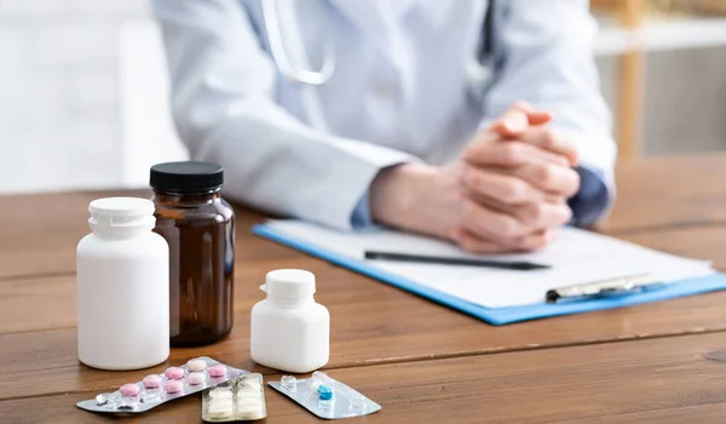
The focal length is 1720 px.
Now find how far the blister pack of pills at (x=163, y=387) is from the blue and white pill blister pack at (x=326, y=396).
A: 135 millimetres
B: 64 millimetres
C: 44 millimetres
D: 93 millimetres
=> D
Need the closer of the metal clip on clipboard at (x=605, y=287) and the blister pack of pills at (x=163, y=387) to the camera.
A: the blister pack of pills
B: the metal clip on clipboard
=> A
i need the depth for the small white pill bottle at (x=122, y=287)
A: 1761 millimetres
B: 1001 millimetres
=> B
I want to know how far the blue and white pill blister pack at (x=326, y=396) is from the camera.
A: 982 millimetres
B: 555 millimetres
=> A
